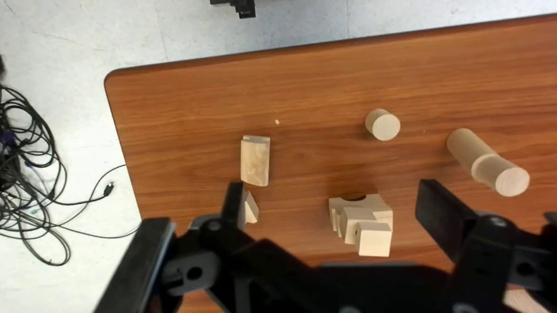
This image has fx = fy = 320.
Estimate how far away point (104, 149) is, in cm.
122.9
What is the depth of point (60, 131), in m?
1.209
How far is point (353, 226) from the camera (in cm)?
32.7
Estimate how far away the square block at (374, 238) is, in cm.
30.2
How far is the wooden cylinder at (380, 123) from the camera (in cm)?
33.8
